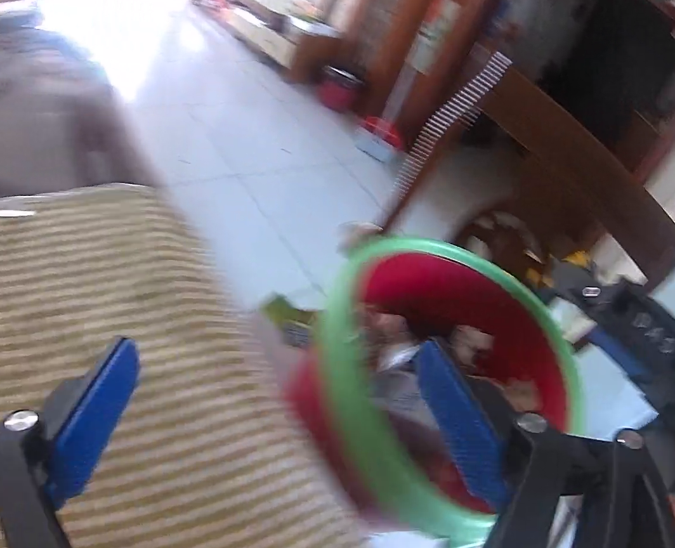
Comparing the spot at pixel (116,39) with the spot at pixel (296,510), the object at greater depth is the spot at pixel (116,39).
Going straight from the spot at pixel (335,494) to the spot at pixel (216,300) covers 0.162 meters.
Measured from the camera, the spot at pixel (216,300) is 0.279 meters away.
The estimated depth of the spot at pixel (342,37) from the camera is 2.286 meters.
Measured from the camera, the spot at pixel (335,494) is 0.219 meters away.
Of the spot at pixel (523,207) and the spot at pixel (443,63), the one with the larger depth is the spot at pixel (443,63).
